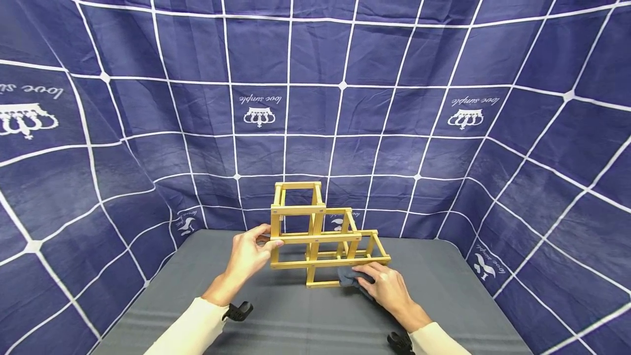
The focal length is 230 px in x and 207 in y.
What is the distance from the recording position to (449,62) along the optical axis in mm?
612

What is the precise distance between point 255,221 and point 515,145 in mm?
868

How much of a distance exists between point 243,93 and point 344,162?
1.217 feet

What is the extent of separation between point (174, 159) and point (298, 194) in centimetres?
40.9

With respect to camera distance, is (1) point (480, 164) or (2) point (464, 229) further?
(2) point (464, 229)

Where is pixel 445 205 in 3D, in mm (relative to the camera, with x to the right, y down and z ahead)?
(449, 112, 808)

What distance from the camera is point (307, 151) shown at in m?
0.727

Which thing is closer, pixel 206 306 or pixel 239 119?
pixel 206 306

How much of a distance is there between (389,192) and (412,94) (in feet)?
1.181

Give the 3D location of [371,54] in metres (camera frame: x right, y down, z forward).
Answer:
(0.135, -0.358, 0.592)

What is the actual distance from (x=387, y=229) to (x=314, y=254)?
0.397 metres

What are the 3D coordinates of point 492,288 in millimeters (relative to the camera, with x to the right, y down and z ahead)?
(504, 361, 661)

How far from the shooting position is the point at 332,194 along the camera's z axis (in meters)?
0.801

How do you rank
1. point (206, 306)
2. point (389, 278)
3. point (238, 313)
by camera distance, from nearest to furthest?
1. point (206, 306)
2. point (238, 313)
3. point (389, 278)

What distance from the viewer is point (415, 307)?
0.507 meters

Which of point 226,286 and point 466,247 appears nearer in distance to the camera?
point 226,286

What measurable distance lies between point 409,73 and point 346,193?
0.446m

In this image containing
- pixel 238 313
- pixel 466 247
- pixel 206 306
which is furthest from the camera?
pixel 466 247

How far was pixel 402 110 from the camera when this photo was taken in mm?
683

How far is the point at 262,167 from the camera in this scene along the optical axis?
73.1 cm

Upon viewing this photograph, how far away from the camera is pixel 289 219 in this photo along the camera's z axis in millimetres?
881

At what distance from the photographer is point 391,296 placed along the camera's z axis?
51.7cm

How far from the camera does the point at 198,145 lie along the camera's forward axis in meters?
0.678
